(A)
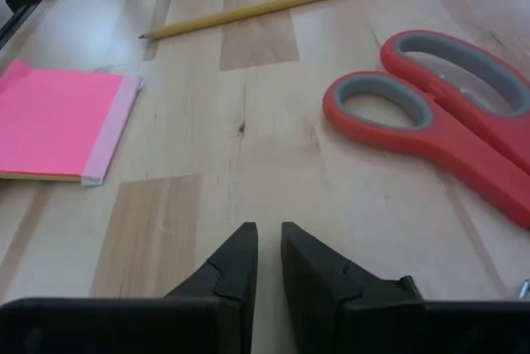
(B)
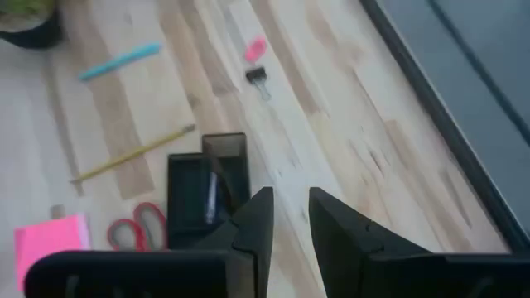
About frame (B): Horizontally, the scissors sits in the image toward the left.
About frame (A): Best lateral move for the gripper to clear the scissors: left.
